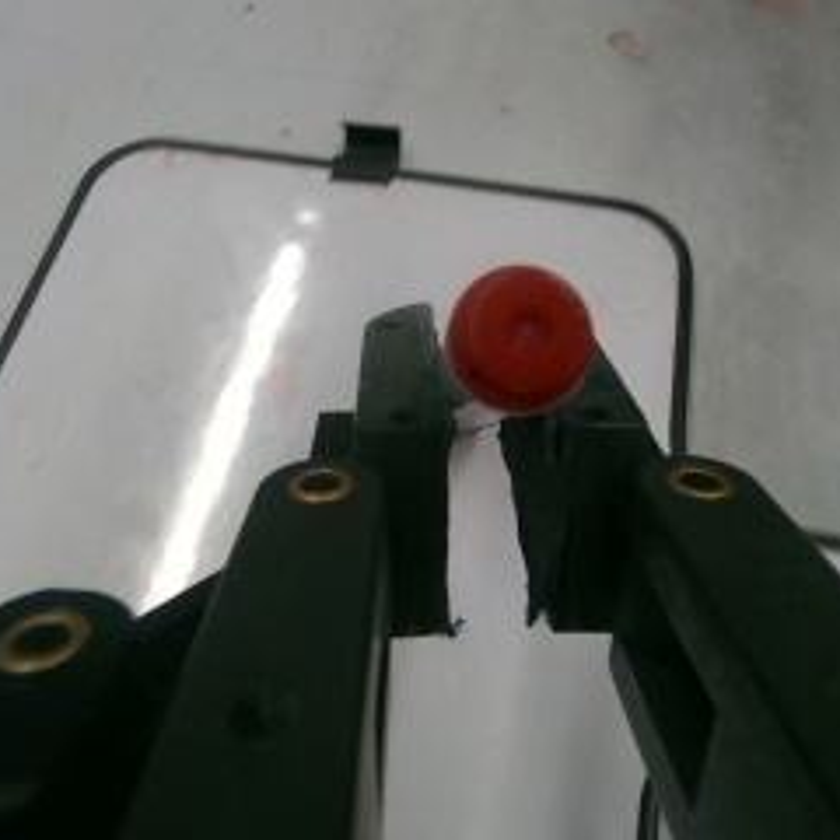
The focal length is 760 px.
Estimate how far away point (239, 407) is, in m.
0.172
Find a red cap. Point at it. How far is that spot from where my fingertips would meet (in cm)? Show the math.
Where the fingertips would meet: at (464, 387), depth ≈ 10.8 cm
Red cap: at (519, 341), depth ≈ 7.8 cm
Ahead = object depth - fingertip depth = 7.8 - 10.8 = -3.0 cm
Right of the fingertips ≈ 0.4 cm
Down from the fingertips ≈ -0.4 cm
Total distance = sqrt(ahead^2 + right^2 + down^2) = sqrt((-3.0)^2 + 0.4^2 + (-0.4)^2) = 3.1 cm
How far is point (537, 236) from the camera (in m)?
0.193
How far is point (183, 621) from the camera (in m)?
0.071
